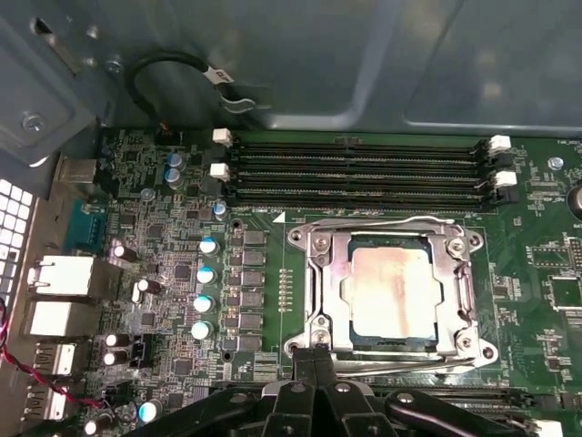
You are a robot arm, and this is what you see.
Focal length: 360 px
- the depth at the cpu cover at column 320, row 273?
- 18.0 cm
- depth of the green motherboard at column 163, row 301
- 18.1 cm
- Please identify which of pixel column 272, row 351 and pixel column 155, row 31 is nearest the camera.
- pixel column 155, row 31
- Measure how far the green motherboard at column 163, row 301 and the cpu cover at column 320, row 273 are from each other.
- 8.0 cm
- What's the range from the camera to pixel column 372, row 96?
- 18.0 cm
- Verify: pixel column 119, row 35 has smaller depth from the camera than pixel column 361, row 171.
- yes
- What depth does the camera see pixel column 523, row 296 at?
- 18.2 cm
